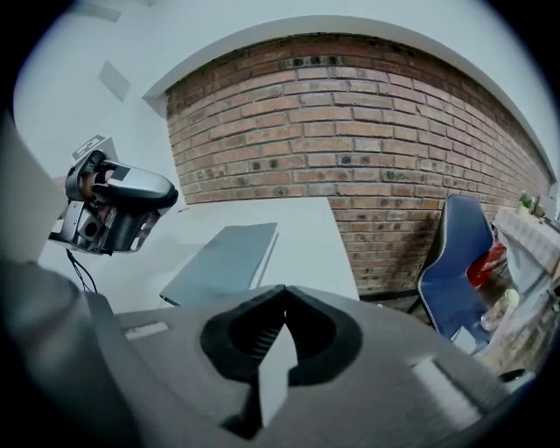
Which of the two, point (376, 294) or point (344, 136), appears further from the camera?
point (376, 294)

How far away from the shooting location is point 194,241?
31.0 centimetres

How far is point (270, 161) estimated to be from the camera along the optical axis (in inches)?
20.58

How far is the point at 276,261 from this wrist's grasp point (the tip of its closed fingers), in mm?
123

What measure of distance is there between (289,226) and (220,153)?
490 millimetres

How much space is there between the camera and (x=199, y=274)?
0.203 meters

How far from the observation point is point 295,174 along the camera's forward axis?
20.76 inches

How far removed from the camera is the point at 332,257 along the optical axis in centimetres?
22.1

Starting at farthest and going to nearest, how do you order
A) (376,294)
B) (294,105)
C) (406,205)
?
(376,294) > (406,205) > (294,105)

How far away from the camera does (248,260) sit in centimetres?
23.1

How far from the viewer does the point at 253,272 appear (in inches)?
7.98

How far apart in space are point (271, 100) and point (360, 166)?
0.435 m

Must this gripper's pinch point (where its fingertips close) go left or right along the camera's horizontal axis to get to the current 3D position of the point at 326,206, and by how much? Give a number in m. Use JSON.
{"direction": "right", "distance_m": 0.159}

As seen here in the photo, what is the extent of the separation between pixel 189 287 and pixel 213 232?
0.630 feet

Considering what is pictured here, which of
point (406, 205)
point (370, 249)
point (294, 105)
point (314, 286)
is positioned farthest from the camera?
point (370, 249)

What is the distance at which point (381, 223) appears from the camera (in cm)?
53.6

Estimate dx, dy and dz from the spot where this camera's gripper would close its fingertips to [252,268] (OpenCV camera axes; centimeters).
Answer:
(-4.3, 2.6, 10.6)

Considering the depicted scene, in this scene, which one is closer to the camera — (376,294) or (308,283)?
(308,283)

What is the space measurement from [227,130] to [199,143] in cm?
17.2

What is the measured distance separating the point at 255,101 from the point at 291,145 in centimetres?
23.9

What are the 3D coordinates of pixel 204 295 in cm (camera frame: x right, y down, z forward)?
(-11.5, 11.0, 16.4)

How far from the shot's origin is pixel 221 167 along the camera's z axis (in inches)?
22.50

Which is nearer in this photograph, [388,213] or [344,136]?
[344,136]

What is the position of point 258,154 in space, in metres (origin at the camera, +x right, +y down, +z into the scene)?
(-0.101, -0.278, 0.519)

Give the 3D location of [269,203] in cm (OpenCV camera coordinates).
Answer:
(-5.5, -7.0, 53.0)

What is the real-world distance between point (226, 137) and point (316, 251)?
23.32 inches

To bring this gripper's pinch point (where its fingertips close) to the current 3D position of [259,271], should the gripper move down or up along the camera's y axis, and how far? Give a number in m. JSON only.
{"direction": "down", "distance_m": 0.028}
